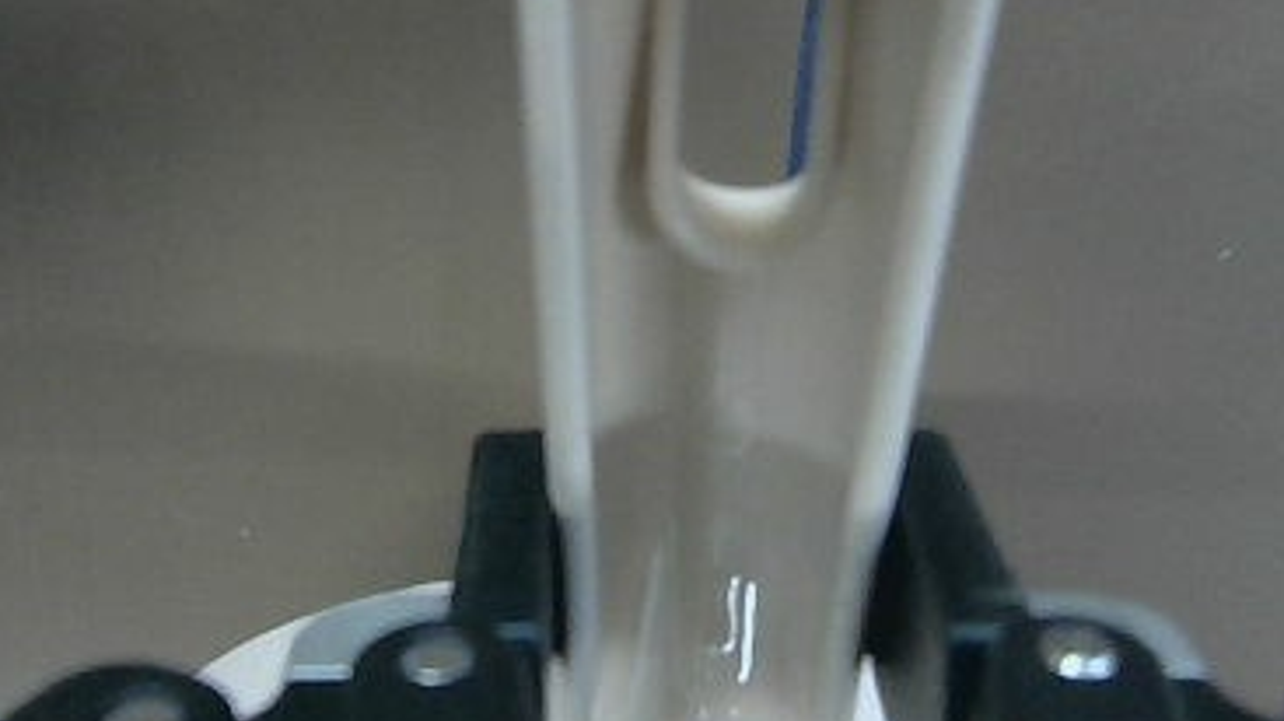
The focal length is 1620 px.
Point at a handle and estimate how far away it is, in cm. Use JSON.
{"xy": [732, 330], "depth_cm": 14.7}
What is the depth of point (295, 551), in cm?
33.6
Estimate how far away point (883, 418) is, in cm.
13.5
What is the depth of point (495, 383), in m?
0.323
